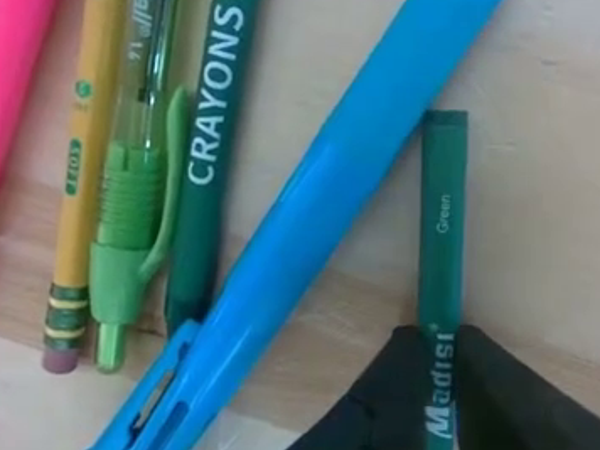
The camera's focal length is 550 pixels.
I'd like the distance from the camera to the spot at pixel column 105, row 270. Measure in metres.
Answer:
Around 0.111 meters.
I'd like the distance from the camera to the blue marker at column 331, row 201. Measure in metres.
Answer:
Around 0.095 meters.
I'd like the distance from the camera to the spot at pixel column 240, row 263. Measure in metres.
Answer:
Around 0.102 meters.
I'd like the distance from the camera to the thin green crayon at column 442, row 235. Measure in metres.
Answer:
Around 0.096 meters.
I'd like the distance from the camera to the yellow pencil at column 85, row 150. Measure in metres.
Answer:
Around 0.109 meters.
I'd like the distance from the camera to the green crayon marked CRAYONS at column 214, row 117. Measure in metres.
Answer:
Around 0.101 meters.
